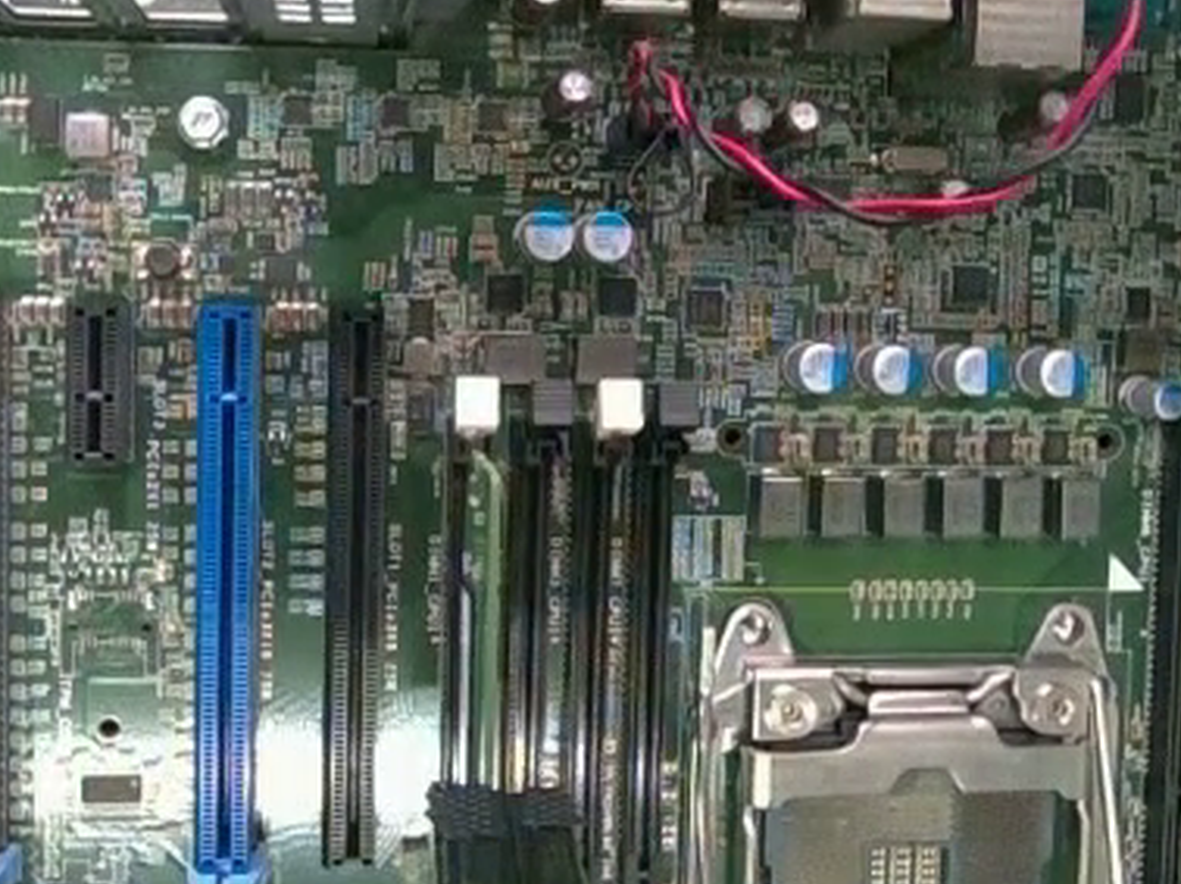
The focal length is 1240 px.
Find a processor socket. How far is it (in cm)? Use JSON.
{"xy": [916, 804], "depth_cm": 21.2}
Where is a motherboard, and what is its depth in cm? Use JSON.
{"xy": [117, 466], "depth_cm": 20.2}
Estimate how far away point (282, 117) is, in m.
0.203
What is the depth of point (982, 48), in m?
0.181
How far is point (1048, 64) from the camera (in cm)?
18.2
